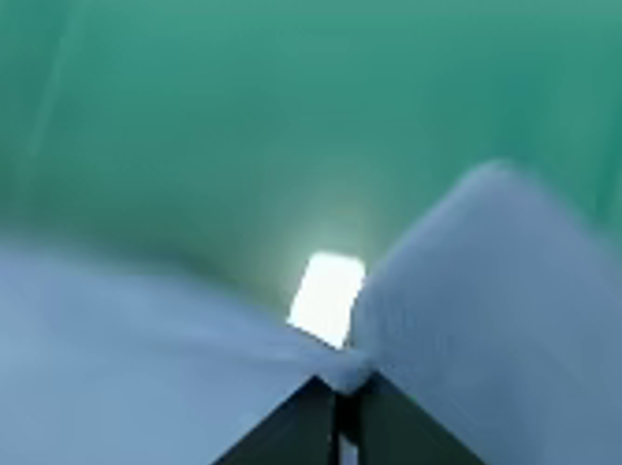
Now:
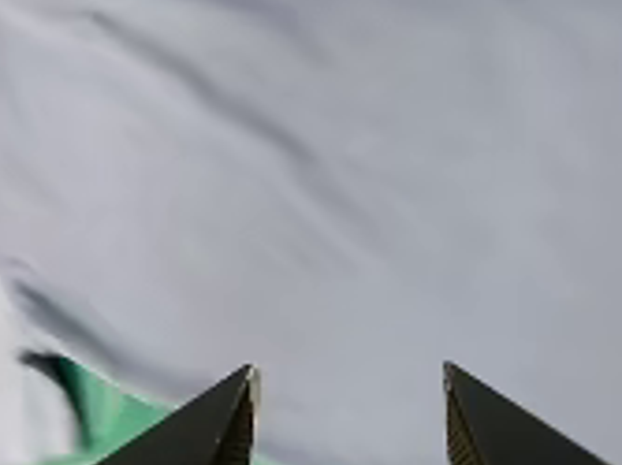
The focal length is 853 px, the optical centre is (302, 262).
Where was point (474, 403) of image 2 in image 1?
on the gripper
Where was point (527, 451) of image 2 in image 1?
on the gripper
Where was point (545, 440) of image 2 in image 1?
on the gripper
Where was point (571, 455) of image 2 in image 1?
on the gripper
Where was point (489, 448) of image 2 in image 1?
on the gripper
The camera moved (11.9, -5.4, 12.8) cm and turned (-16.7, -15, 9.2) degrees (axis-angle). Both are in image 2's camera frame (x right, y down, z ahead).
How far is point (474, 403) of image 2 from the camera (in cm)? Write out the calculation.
In image 1: it moves with the camera, so can't triangulate
Depth by eye ≈ 14.5 cm
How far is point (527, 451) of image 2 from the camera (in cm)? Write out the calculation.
In image 1: it moves with the camera, so can't triangulate
Depth by eye ≈ 12.4 cm
